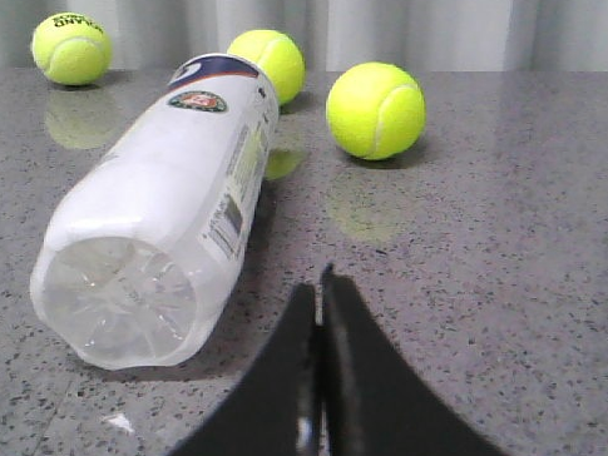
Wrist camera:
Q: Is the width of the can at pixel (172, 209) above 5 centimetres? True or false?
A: true
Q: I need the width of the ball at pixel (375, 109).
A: around 6.6 centimetres
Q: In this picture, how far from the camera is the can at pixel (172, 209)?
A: around 21.9 centimetres
